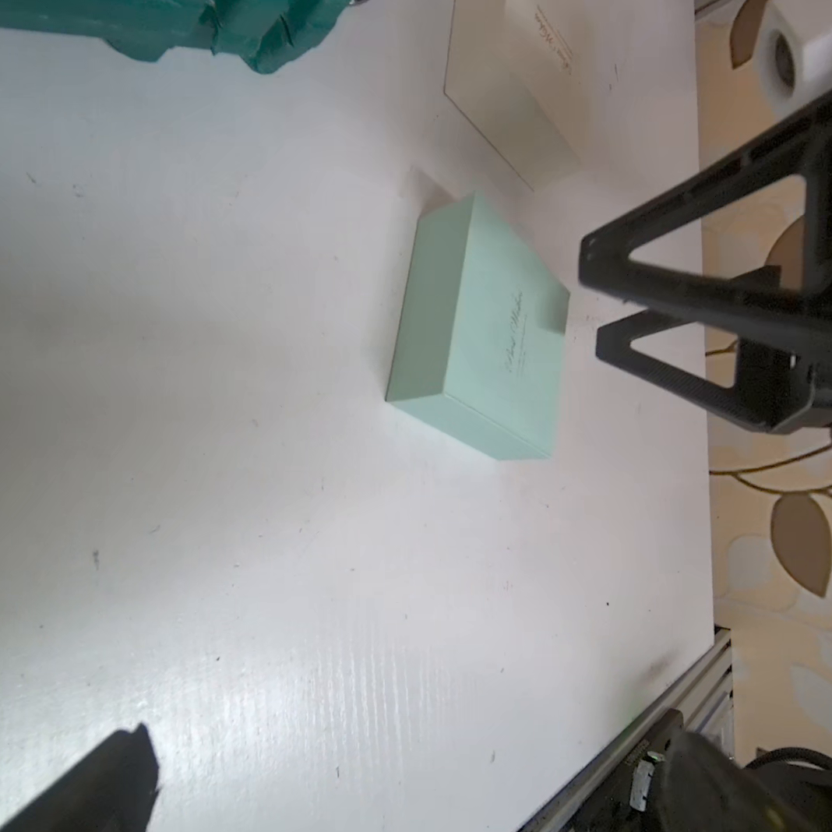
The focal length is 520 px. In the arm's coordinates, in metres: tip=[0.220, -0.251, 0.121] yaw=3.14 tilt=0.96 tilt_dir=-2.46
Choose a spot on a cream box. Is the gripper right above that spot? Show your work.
Cream box: at (512, 101)
Spot straight below the gripper: (157, 649)
Offset right in the picture ≈ 0.157 m
Offset up in the picture ≈ 0.241 m
Picture right, in the arm's axes = (cos(yaw), sin(yaw)) = (cos(3.14), sin(3.14)) = (-1.000, 0.002)
Picture up, in the arm's axes = (-sin(yaw), cos(yaw)) = (-0.002, -1.000)
Move = offset right * picture right + offset up * picture up = 0.157 * (-1.000, 0.002) + 0.241 * (-0.002, -1.000) = (-0.157, -0.241) m
New position = tip + move = (0.220, -0.251) + (-0.157, -0.241) = (0.063, -0.492) m
Distance to move = sqrt((-0.157)^2 + (-0.241)^2) = 0.288 m
Lined up (within 0.02 m)? 0.288 >= 0.02, so no
